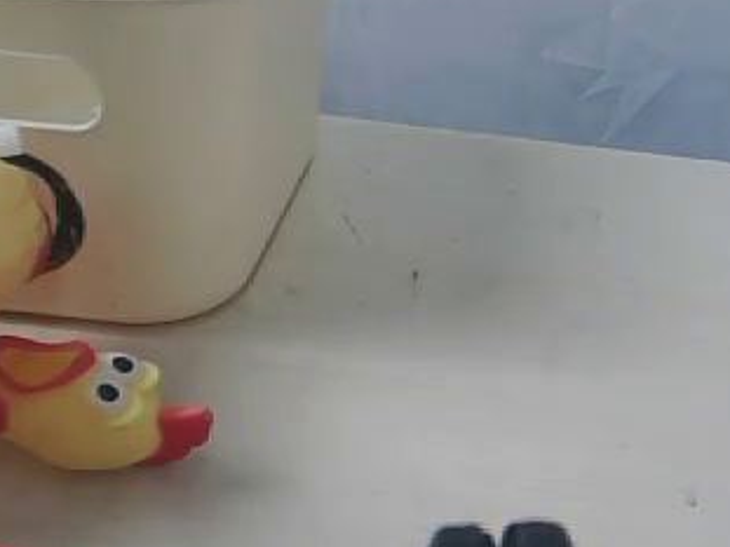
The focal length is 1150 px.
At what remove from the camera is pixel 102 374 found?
389 millimetres

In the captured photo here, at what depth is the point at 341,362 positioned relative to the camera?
0.484 metres

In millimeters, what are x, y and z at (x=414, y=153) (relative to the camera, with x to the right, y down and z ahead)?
(28, -68, 661)

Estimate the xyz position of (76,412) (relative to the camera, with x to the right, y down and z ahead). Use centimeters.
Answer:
(-9.3, 4.5, 39.0)

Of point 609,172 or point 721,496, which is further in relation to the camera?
point 609,172

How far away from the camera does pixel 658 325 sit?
1.678 feet

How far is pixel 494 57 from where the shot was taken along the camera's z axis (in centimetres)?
80.5

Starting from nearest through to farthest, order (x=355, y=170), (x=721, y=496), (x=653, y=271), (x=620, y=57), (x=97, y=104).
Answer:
(x=721, y=496) < (x=97, y=104) < (x=653, y=271) < (x=355, y=170) < (x=620, y=57)

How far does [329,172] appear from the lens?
63.8 cm

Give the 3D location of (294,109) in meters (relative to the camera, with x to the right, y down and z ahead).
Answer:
(-0.034, -0.080, 0.571)

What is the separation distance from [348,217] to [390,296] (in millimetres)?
79

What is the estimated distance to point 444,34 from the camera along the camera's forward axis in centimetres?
80.7

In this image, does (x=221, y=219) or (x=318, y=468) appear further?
(x=221, y=219)

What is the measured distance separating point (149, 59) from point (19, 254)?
83 mm

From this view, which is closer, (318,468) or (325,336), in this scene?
(318,468)

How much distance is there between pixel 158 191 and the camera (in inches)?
18.32

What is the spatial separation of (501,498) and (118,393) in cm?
13.7

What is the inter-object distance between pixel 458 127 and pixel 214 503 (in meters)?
0.481

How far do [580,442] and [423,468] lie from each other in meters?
0.063

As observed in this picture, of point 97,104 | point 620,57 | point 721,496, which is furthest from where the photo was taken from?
point 620,57

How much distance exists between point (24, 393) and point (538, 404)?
0.192 m

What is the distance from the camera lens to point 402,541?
393 mm

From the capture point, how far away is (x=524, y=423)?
1.471 ft
